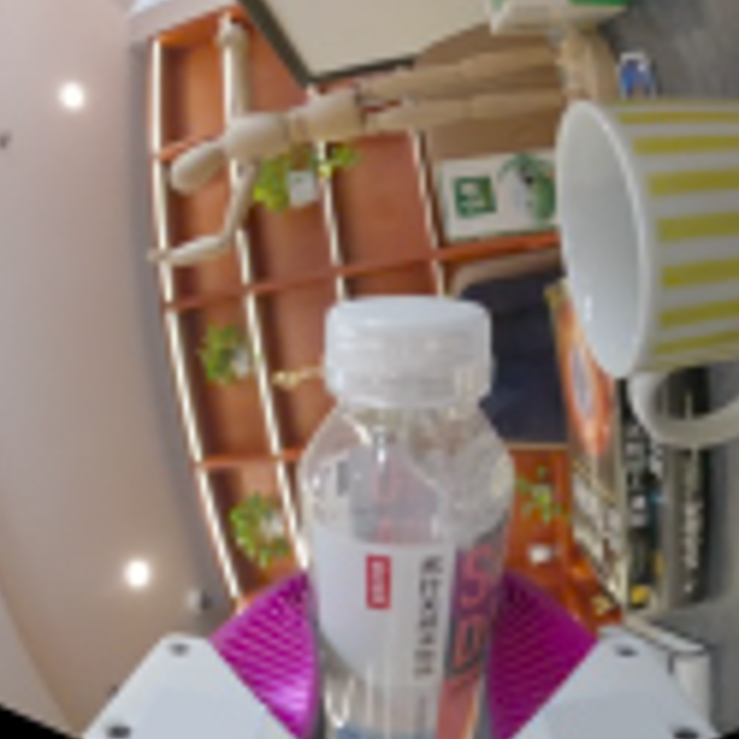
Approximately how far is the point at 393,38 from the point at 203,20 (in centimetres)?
184.5

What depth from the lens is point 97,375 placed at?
207.5 cm

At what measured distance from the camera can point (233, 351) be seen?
2.45 metres

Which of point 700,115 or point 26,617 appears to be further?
point 26,617

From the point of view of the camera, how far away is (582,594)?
93.45 inches

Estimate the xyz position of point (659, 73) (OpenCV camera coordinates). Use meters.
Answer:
(0.159, -0.164, 0.217)

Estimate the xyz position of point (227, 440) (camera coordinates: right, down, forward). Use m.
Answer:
(-0.758, 0.378, 2.668)

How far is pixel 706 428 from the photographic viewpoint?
162mm

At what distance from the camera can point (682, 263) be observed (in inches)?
3.74

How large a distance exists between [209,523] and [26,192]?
183.6cm

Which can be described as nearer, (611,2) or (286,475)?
(611,2)

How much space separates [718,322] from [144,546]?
2.54m

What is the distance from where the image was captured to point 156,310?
8.080ft

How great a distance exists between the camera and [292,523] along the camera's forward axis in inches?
97.87

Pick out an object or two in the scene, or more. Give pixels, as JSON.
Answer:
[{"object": "white cap", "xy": [410, 334]}, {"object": "water bottle", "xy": [404, 540]}]

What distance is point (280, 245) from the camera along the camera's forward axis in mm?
2491

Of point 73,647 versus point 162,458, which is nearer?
point 73,647

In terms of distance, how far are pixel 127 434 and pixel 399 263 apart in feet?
4.90
